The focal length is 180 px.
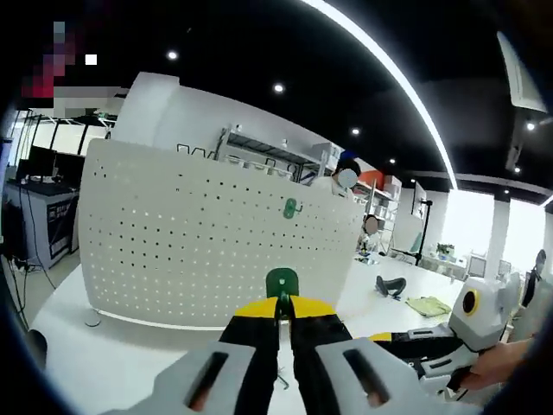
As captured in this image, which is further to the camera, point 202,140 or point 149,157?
point 202,140

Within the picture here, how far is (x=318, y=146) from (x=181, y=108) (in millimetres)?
2374

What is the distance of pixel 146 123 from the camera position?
171.9cm

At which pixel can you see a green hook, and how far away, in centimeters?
(282, 281), 13.0 centimeters

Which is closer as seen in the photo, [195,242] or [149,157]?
[149,157]

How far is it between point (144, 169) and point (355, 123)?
11.705 feet

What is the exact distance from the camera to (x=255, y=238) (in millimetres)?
367

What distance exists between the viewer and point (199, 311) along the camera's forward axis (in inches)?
12.85

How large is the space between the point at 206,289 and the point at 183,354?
6.15 inches

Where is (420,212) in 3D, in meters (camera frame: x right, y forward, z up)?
(1.661, 1.715, -0.006)

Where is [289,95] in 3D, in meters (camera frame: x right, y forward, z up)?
(0.147, 2.557, 1.898)

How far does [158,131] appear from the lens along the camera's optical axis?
1950 millimetres

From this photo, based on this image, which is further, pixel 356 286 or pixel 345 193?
pixel 345 193

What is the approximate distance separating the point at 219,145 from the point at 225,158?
51.9cm

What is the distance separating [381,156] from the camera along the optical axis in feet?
12.88

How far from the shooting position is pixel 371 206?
11.349 feet

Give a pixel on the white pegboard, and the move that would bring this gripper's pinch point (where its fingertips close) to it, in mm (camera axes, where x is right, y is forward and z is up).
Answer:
[216, 242], offset (-120, 205, -8)

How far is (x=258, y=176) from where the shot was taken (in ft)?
1.15

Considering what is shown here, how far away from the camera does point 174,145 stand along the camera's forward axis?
2.19 metres
